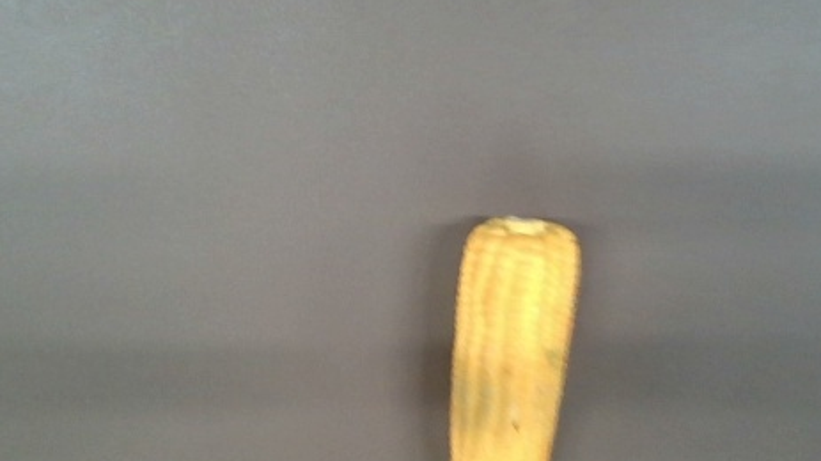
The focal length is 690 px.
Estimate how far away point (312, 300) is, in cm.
32.8
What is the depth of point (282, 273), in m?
0.324
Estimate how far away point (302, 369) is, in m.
0.337
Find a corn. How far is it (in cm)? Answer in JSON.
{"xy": [520, 275], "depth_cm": 27.8}
